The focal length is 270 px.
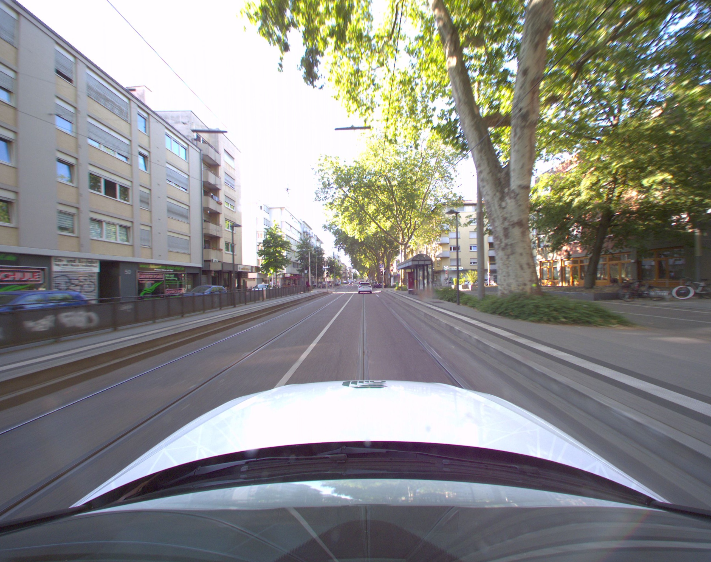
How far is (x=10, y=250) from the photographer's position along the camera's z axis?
39.8ft

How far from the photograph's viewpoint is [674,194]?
55.7 feet

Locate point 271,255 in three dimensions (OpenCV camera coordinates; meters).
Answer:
(-12.03, -3.17, 35.94)

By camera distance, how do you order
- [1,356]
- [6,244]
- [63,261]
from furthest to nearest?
1. [63,261]
2. [6,244]
3. [1,356]

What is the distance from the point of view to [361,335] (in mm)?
7532

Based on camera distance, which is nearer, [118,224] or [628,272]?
[118,224]

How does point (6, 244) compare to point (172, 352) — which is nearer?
point (172, 352)

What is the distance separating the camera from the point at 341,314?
40.1ft

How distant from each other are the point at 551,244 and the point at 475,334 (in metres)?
15.2

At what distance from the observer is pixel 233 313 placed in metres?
11.2

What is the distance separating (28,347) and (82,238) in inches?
531

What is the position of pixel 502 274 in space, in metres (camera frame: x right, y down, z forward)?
(4.81, -0.16, 9.05)

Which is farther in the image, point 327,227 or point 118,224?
point 327,227

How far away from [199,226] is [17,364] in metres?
25.1

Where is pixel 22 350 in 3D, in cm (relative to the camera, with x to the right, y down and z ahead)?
(-691, 144, 545)

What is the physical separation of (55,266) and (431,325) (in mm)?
19425

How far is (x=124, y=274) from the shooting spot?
59.6ft

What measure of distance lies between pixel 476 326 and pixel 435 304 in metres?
6.50

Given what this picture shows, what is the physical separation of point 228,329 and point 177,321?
2.01 metres

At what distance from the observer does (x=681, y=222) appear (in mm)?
18178

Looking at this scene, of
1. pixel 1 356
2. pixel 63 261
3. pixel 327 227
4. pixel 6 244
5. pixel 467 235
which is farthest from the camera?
pixel 327 227

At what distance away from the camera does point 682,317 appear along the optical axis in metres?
8.45

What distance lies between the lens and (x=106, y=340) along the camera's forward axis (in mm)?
6191
